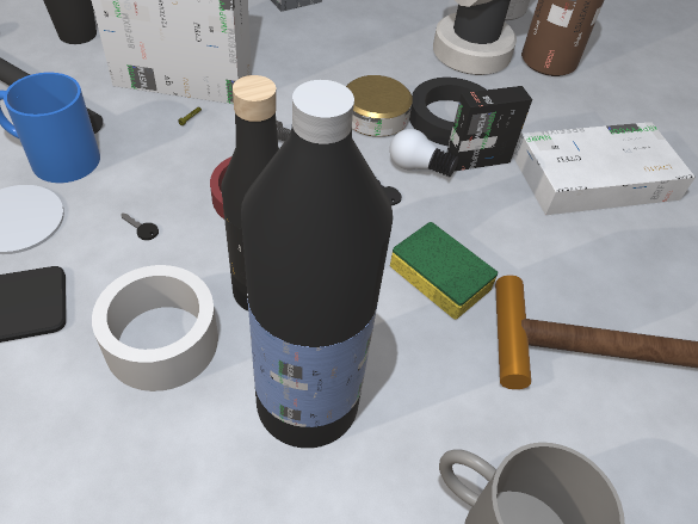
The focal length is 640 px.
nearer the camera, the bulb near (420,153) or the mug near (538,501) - the mug
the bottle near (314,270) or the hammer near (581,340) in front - the bottle
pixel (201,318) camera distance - 537 mm
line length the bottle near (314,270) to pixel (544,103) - 615 mm
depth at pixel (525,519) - 494 mm
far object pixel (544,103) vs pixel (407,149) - pixel (544,103)
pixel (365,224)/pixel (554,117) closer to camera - pixel (365,224)
